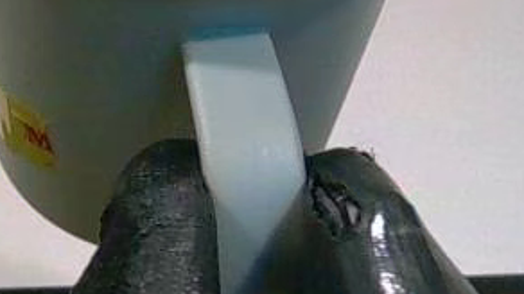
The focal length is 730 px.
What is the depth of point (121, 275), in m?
0.068
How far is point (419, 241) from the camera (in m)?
0.070
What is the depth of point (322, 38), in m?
0.103
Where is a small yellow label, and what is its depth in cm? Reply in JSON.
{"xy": [22, 129], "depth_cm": 12.4}
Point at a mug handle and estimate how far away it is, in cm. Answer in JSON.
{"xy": [250, 144], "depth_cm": 8.3}
